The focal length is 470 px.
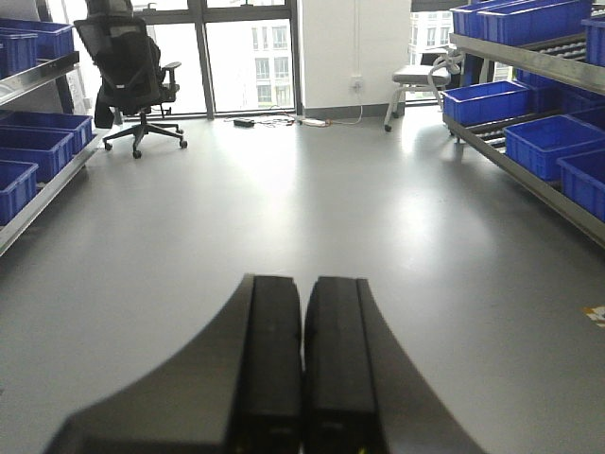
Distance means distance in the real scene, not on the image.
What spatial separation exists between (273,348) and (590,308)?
1859 mm

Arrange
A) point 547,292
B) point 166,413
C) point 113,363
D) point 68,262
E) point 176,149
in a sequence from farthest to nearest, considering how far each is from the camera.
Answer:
point 176,149 → point 68,262 → point 547,292 → point 113,363 → point 166,413

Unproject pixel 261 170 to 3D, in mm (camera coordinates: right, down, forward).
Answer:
(-197, -231, 3038)

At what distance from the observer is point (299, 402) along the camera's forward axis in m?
0.082

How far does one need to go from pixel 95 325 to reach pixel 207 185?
1.303 meters

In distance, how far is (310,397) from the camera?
0.262 feet

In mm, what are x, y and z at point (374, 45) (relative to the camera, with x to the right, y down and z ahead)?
(678, -1314, 3869)

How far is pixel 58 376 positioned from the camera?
4.874 feet

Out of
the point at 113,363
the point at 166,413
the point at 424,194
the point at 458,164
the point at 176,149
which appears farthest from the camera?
the point at 176,149

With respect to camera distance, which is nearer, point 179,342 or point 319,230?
point 179,342

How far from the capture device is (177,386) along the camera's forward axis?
0.242 feet

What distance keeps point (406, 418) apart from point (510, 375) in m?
1.512

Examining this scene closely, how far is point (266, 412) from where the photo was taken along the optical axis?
0.255ft

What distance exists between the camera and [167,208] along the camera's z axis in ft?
8.555

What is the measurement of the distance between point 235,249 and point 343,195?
2.480 ft

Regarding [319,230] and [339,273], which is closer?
[339,273]

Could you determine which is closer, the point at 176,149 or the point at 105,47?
the point at 105,47

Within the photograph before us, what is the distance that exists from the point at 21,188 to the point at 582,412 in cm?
225.3

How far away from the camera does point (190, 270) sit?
2.010 m

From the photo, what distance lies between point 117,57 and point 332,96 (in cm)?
173.0

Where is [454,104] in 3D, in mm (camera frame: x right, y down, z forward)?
(1021, -642, 2979)

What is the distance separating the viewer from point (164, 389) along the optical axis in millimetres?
72

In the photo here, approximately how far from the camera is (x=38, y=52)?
266.5 cm
